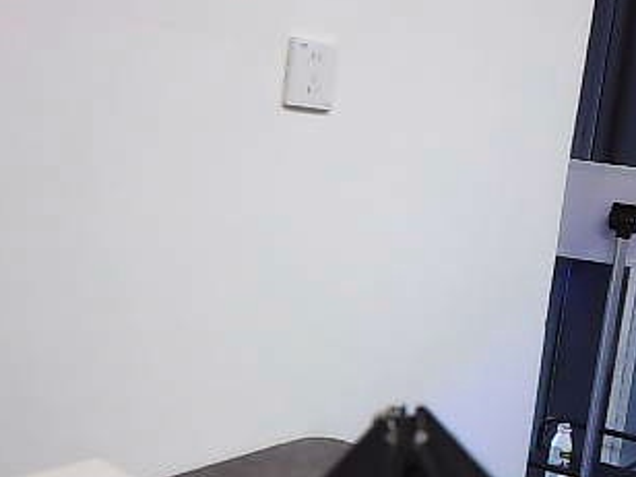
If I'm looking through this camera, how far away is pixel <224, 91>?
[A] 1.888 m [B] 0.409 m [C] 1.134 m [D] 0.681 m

[C]

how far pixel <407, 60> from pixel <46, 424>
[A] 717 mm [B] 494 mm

[A]

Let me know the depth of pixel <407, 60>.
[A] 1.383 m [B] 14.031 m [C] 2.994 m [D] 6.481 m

[A]

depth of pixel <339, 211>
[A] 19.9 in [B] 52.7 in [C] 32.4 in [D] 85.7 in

[B]

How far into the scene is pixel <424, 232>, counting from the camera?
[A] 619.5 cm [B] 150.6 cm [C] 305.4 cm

[B]

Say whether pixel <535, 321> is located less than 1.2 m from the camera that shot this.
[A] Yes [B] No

[B]

